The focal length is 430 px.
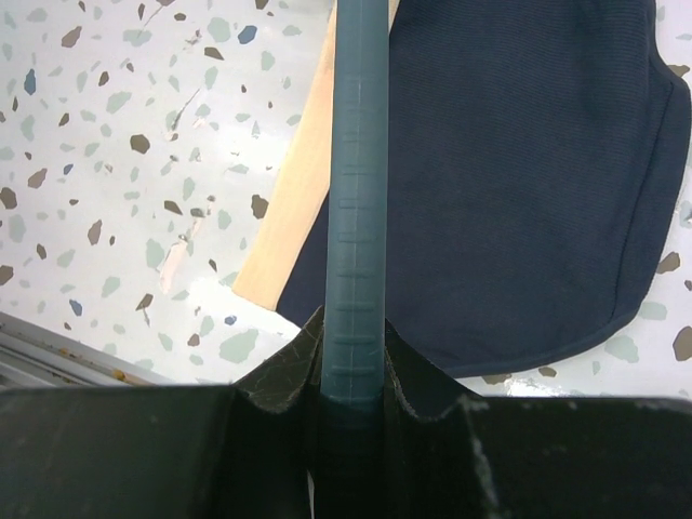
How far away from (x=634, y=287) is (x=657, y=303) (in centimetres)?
2.3

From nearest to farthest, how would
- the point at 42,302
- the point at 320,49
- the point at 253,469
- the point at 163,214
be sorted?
1. the point at 253,469
2. the point at 320,49
3. the point at 163,214
4. the point at 42,302

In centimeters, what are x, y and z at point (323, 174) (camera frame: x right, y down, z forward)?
(-2.1, -6.3, 29.5)

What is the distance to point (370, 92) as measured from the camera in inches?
3.21

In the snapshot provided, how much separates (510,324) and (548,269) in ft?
0.132

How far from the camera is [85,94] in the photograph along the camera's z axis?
34.2cm

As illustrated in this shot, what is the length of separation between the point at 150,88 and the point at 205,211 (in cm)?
11.0

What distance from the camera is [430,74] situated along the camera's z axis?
273 millimetres

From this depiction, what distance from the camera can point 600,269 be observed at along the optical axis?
246 mm

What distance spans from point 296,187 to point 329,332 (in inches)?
9.03

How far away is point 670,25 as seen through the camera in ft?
0.815

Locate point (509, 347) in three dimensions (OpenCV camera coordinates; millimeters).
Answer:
(95, 50, 260)

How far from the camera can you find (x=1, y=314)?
0.359 metres

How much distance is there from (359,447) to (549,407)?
5.5 centimetres

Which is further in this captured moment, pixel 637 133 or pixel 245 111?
pixel 245 111

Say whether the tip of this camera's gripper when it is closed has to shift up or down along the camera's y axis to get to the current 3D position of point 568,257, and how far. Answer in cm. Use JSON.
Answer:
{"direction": "up", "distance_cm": 2.3}

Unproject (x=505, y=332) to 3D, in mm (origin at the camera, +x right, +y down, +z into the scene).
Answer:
(93, 41, 262)

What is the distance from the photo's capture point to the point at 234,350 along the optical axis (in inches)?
12.19

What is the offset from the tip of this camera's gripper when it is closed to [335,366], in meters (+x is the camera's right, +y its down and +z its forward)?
(-0.002, 0.002, -0.066)

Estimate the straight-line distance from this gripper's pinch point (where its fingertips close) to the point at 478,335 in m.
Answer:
0.142

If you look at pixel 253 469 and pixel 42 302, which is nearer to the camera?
pixel 253 469

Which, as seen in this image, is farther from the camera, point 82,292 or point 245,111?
point 82,292

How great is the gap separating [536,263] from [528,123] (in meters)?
0.085

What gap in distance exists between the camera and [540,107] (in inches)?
10.00

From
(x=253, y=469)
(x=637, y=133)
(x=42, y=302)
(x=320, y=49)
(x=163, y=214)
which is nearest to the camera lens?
(x=253, y=469)

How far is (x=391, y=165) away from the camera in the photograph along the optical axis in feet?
0.931

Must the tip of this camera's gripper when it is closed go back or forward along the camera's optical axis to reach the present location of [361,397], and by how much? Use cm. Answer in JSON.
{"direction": "back", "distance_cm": 6.7}
